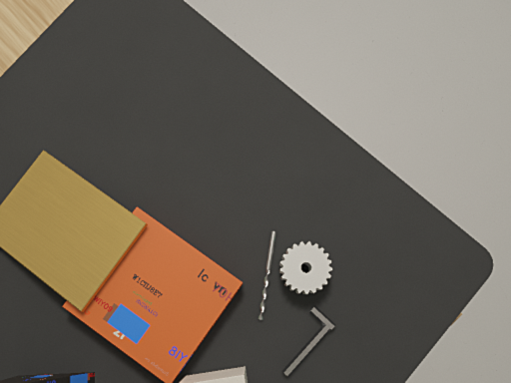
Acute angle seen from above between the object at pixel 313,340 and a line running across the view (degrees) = 47
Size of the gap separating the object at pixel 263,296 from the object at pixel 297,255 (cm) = 0.6
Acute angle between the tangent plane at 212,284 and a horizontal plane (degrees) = 0
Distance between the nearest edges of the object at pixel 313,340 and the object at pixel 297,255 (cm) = 0.9
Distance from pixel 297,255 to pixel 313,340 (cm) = 5.9
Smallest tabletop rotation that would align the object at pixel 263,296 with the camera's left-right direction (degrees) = 81
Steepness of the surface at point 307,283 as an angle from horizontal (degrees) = 0
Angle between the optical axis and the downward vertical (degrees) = 10
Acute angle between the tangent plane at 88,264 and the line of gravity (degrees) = 77
